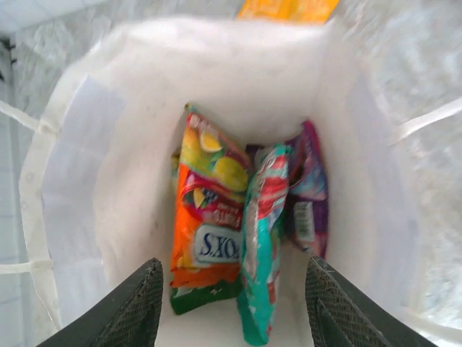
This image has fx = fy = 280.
Prompt: Are both of these false from the camera's view: 'the yellow packet near (299, 11) is left of the gripper' and 'the gripper is right of the yellow packet near (299, 11)'?
A) yes
B) no
Response: A

Prompt: If this photo were rotated 180 degrees, which side of the larger orange packet near (214, 168) would the yellow packet near (299, 11) be on: left or right?
A) right
B) left
Response: B

Prompt: If you scatter-plot the objects' pixel coordinates on matplotlib's default y-up axes without inverting them, which of the larger orange packet near (214, 168) or the yellow packet near (299, 11) is plotted higher?
A) the larger orange packet
B) the yellow packet
Response: A

